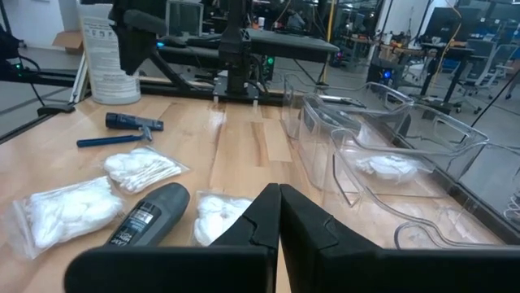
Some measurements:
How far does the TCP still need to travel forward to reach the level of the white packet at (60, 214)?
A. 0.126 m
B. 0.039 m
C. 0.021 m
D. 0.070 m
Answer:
A. 0.126 m
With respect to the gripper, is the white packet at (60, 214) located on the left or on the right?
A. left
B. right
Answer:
A. left
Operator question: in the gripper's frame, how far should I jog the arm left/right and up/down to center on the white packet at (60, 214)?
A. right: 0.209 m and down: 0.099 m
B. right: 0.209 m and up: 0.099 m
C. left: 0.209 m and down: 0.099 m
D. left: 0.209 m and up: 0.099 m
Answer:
C. left: 0.209 m and down: 0.099 m
